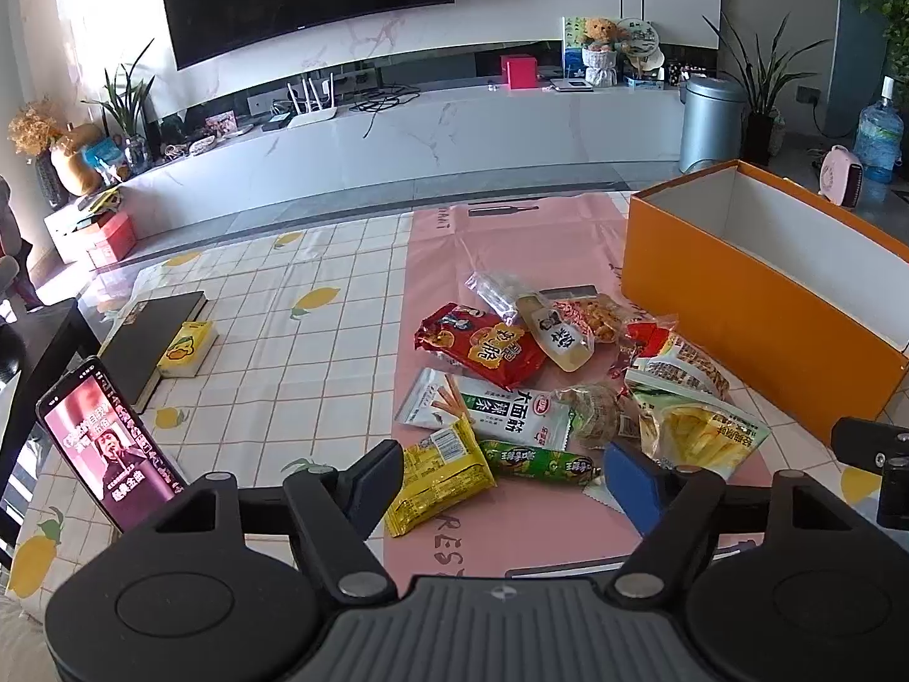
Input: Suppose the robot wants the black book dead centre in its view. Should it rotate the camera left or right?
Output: Left
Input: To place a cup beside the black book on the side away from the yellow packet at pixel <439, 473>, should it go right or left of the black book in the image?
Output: Left
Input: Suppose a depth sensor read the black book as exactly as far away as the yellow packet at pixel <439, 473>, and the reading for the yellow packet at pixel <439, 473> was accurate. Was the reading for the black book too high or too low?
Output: Too low
